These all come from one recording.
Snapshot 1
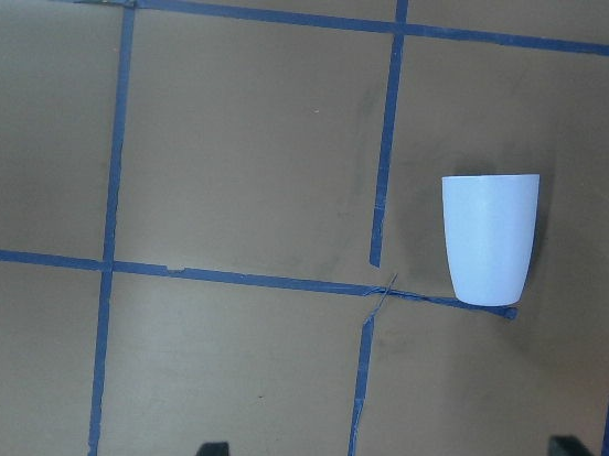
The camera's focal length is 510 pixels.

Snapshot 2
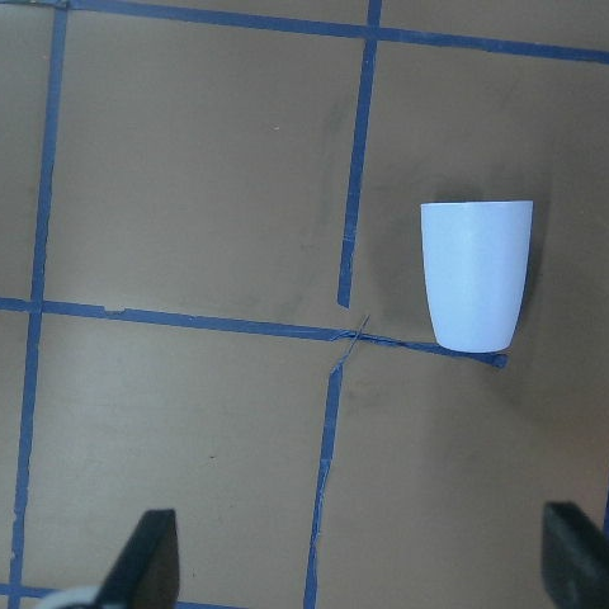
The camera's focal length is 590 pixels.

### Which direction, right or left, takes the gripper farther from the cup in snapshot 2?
Left

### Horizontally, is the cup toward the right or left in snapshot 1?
Right

